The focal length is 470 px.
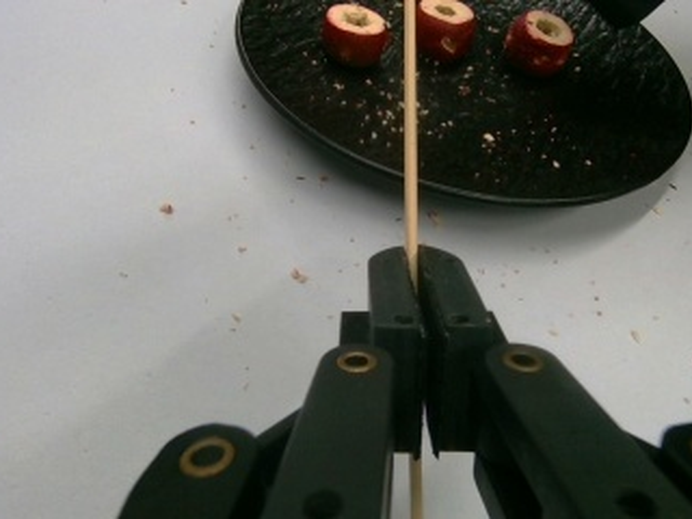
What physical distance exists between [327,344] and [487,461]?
0.252ft

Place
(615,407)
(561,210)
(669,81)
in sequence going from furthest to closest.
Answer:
(669,81) → (561,210) → (615,407)

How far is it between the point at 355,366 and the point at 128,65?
7.90 inches

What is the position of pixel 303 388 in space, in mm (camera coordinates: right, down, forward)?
(-12, 37, 136)

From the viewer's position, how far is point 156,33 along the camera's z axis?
9.06 inches

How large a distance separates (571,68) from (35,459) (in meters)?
0.266

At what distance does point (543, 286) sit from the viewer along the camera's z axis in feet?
0.541

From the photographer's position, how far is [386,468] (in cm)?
5.2

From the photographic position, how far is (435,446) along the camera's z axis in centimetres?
8.0

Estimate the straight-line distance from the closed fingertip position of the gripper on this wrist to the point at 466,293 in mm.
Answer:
30

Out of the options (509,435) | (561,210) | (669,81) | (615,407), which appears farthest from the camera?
(669,81)

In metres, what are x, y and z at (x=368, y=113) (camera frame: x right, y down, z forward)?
(0.009, -0.060, 0.191)

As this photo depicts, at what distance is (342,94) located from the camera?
197mm

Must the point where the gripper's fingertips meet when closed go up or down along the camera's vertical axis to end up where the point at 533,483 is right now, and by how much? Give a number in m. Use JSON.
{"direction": "down", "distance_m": 0.019}

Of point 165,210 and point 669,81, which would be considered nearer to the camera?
point 165,210

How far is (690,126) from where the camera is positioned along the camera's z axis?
193mm

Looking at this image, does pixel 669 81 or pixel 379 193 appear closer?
pixel 379 193

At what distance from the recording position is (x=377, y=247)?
0.551 ft

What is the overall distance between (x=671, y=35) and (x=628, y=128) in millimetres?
146

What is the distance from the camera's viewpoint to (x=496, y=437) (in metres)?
0.069

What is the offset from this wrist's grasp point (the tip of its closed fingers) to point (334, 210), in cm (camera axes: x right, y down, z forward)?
(-1.8, -2.6, 6.3)

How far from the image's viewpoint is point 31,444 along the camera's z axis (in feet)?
0.398

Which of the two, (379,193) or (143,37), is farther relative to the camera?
(143,37)

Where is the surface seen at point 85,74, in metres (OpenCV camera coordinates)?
(-0.113, -0.081, 0.207)

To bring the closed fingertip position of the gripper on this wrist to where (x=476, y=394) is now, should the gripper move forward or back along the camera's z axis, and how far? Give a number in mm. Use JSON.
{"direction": "back", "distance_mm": 40}

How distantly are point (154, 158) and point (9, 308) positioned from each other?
7.2cm

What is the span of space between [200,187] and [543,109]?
15.5 cm
